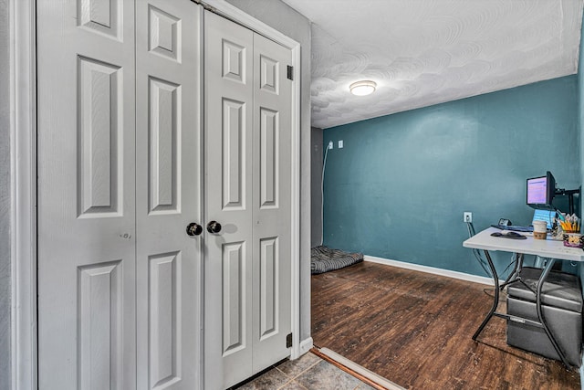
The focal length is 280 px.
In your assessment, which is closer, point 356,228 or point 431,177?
point 431,177

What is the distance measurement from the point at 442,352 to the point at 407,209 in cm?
229

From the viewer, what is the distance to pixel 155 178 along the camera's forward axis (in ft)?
3.91

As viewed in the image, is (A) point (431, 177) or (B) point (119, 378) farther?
(A) point (431, 177)

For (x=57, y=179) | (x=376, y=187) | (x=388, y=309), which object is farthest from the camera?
(x=376, y=187)

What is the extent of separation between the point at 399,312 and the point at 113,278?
7.59 ft

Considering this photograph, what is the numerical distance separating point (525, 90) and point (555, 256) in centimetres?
232

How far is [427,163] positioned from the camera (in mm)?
3713

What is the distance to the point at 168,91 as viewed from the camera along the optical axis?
4.01 feet

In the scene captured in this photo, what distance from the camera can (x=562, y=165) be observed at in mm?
2781

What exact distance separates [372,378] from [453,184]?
275 cm

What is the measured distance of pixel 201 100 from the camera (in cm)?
132

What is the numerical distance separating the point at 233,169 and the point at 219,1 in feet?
2.71

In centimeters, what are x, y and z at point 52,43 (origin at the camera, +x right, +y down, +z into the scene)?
(-83, -52, 95)

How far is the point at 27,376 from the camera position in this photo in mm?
908

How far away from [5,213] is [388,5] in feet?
7.08

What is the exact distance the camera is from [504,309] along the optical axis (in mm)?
2582

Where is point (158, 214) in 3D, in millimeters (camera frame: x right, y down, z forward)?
(-581, 83, 1196)

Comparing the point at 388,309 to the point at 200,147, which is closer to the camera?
the point at 200,147

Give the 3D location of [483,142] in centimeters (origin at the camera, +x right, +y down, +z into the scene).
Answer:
(225, -62, 324)

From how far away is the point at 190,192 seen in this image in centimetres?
130

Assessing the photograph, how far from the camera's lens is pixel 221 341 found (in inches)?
55.5

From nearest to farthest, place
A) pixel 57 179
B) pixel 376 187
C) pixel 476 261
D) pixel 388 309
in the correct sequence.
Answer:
1. pixel 57 179
2. pixel 388 309
3. pixel 476 261
4. pixel 376 187
